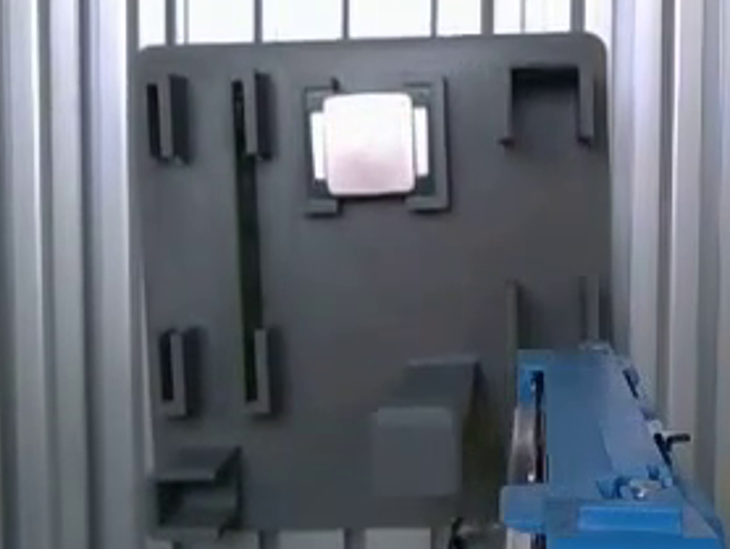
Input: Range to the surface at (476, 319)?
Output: 45.2 centimeters
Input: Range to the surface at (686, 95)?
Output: 44.3 centimeters
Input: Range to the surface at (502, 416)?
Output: 45.3 centimeters
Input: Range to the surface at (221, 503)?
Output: 45.6 centimeters
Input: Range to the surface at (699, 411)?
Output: 44.9 centimeters
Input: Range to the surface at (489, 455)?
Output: 45.6 centimeters
